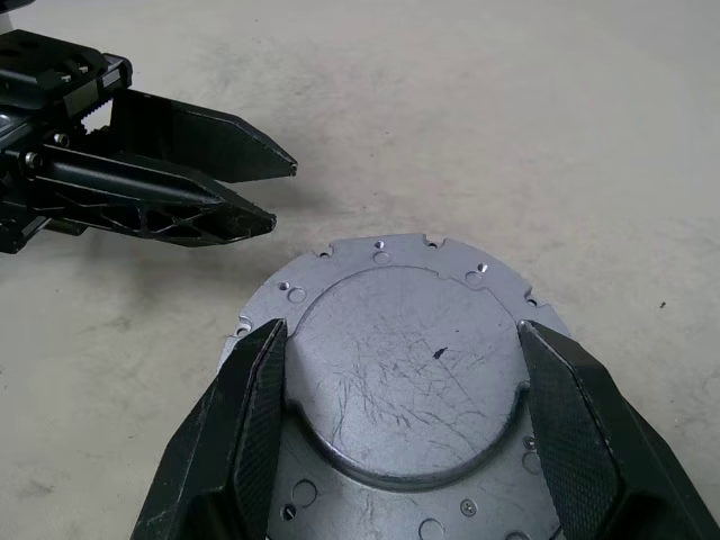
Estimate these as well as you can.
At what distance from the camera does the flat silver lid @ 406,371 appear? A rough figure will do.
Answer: 10 cm
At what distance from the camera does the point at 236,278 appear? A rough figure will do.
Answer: 17 cm
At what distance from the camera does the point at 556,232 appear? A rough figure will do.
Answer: 17 cm
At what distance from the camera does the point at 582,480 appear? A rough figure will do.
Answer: 7 cm
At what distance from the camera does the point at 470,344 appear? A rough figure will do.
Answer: 10 cm
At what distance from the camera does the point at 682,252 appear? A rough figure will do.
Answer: 16 cm
